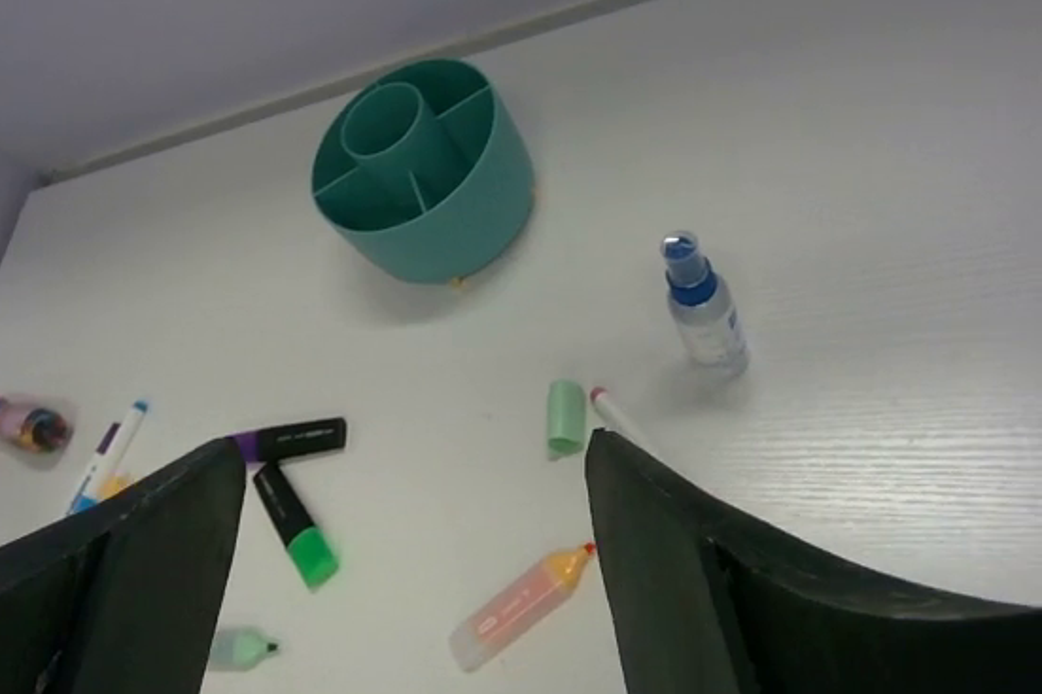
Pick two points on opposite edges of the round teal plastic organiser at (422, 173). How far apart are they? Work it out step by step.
True size ≈ 14.3 cm
Opposite edges: (355, 98), (503, 246)
Size in the image = sqrt((503 - 355)^2 + (246 - 98)^2) = 209 px
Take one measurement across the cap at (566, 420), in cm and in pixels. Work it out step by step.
True size ≈ 4.5 cm
Opposite edges: (566, 381), (566, 454)
Size in the image = 454 - 381 = 73 px
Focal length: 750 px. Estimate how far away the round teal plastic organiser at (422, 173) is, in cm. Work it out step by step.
Distance = focal length * true size / size in the image = 750 * 14.3 / 209 = 51.3 cm
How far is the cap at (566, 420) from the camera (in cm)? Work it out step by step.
Distance = focal length * true size / size in the image = 750 * 4.5 / 73 = 46.2 cm
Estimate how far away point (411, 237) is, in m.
0.487
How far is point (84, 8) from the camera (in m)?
0.723
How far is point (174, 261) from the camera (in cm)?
73.3
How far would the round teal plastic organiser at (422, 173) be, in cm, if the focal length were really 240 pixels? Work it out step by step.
Distance = focal length * true size / size in the image = 240 * 14.3 / 209 = 16.4 cm
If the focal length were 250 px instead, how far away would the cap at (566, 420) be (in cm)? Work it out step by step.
Distance = focal length * true size / size in the image = 250 * 4.5 / 73 = 15.4 cm
